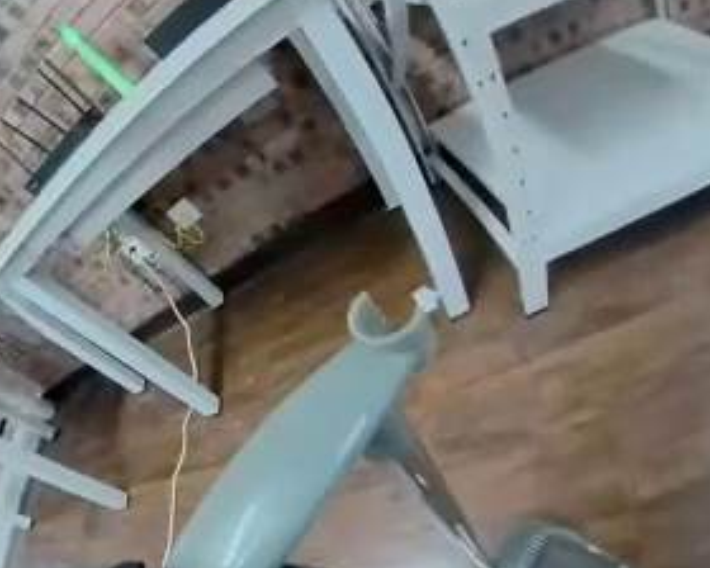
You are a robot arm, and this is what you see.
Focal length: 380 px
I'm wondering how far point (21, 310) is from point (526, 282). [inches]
54.3
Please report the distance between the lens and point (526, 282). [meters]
0.817
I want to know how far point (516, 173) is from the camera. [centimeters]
65.5
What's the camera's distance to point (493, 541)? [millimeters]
596
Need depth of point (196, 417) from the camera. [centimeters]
107.7
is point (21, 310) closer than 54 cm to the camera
nope
